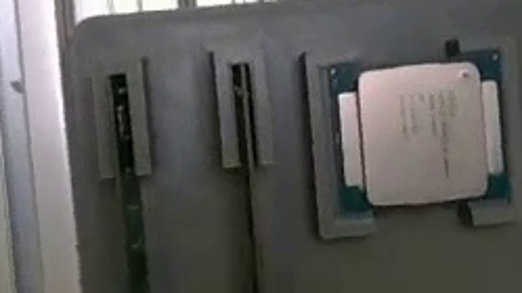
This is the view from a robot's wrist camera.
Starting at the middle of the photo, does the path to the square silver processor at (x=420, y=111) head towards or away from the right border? towards
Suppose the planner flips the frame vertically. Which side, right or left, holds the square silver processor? right
